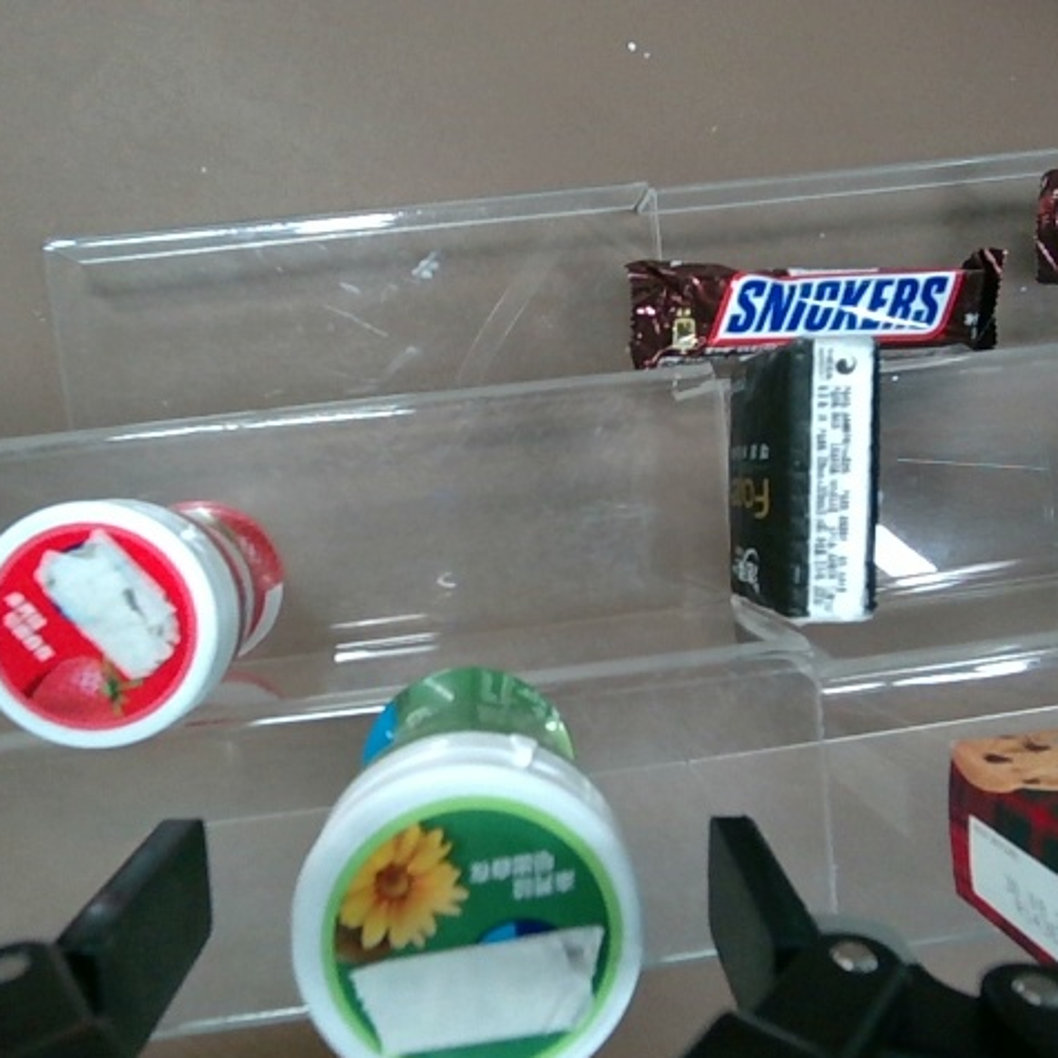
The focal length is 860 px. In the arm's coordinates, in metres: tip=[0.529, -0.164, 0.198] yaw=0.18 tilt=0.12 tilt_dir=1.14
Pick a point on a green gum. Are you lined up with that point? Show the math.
Green gum: pixel (464, 925)
Spot straight below the gripper: (462, 830)
Gap right in the picture ≈ 0.000 m
Gap up in the picture ≈ -0.004 m
Picture right, in the arm's axes = (cos(yaw), sin(yaw)) = (cos(0.18), sin(0.18)) = (0.984, 0.179)
Picture up, in the arm's axes = (-sin(yaw), cos(yaw)) = (-0.179, 0.984)
Move = gap right · picture right + gap up · picture up = 0.000 · (0.984, 0.179) + (-0.004) · (-0.179, 0.984) = (0.001, -0.004) m
Target = tip + move = (0.529, -0.164) + (0.001, -0.004) = (0.530, -0.168) m
Distance to move = √(0.001² + (-0.004)²) = 0.004 m
Lined up (within 0.02 m)? 0.004 < 0.02, so yes
